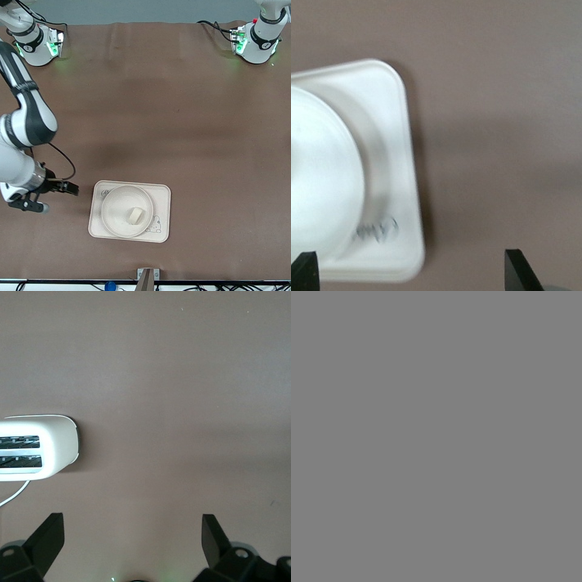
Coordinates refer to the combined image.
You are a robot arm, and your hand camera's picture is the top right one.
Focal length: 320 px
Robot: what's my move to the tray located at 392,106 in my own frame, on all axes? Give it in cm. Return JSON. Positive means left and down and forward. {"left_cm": 2.8, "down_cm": -7.6, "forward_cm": 15.6}
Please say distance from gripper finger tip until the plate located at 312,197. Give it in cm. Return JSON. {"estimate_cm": 21.4}
